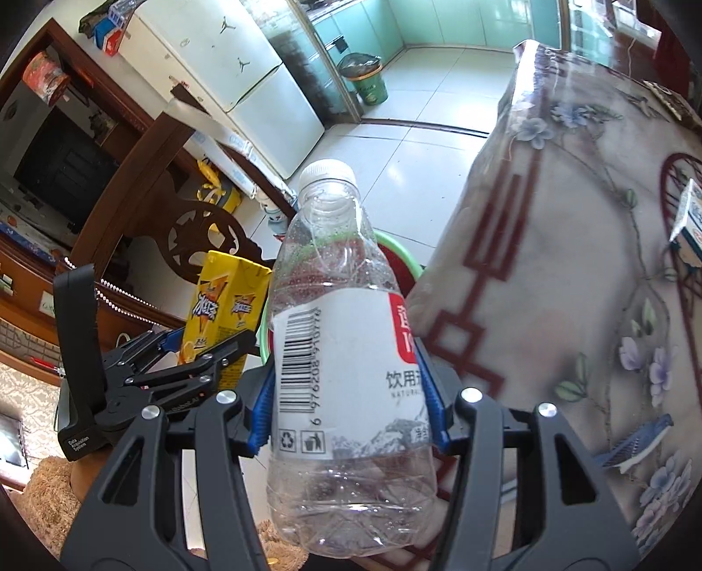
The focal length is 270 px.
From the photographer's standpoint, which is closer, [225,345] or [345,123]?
[225,345]

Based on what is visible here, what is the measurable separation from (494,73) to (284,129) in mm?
1597

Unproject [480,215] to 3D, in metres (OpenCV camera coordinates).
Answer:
(0.124, -0.057, 0.230)

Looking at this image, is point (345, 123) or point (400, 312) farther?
point (345, 123)

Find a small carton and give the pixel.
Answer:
(691, 220)

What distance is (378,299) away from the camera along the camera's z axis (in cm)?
10.0

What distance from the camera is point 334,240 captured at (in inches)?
4.56

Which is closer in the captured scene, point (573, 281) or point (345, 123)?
point (573, 281)

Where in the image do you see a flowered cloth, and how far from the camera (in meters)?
[571,286], 0.171 meters

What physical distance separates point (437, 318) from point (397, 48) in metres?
2.799

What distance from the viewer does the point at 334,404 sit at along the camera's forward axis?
7.6 cm

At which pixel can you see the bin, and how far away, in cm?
[395, 251], 32.8 cm

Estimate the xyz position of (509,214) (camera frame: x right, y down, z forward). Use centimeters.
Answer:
(15.0, -5.7, 21.8)

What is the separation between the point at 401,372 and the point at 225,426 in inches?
2.31

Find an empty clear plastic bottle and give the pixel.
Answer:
(347,352)

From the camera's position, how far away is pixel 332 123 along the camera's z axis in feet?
5.531

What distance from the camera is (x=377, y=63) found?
4.508 ft

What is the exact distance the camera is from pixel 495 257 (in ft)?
0.687

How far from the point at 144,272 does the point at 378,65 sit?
2653 mm

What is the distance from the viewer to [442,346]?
0.654 feet

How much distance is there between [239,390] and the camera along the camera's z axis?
8.4 cm
